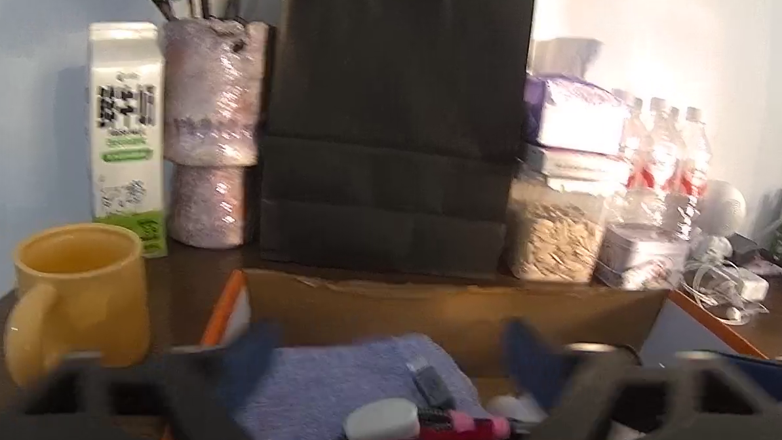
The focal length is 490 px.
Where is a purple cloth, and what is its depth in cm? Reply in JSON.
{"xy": [297, 410], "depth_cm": 18.6}
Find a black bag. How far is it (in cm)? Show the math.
Pixel: (392, 138)
Edge pixels: (268, 99), (520, 128)
Span in the image = √((520 - 268)² + (128 - 99)²) = 254 px
True span ≈ 25.2 cm
Distance = focal length × true span / span in the image = 490 × 25.2 / 254 = 48.6 cm
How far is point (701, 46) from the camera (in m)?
0.57
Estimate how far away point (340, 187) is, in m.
0.49
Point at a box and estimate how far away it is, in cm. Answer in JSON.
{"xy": [126, 67], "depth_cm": 39.3}
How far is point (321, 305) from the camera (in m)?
0.31
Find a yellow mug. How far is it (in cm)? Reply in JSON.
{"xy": [78, 277], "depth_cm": 24.1}
